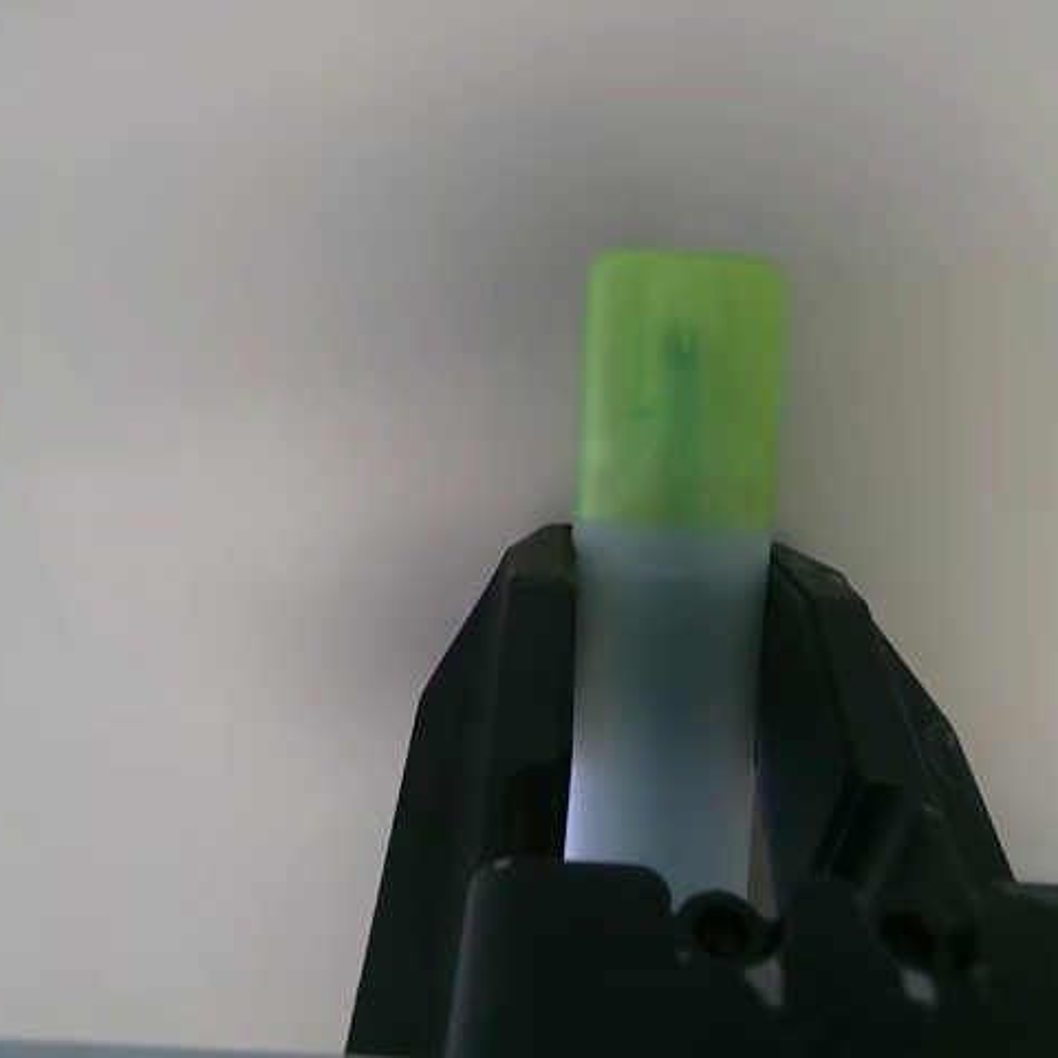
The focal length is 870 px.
Query: teleop here, will the green cap at pixel (684, 391) fit between the pads at 6 cm open?
Result: yes
Query: For this image, determine the depth of the white stick at pixel (662, 684). Answer in cm. Tell me briefly.
Result: Roughly 10.9 cm from the viewpoint.
Query: Say the depth of the green cap at pixel (684, 391). Answer in cm. Tell me briefly.
Result: About 10.7 cm.
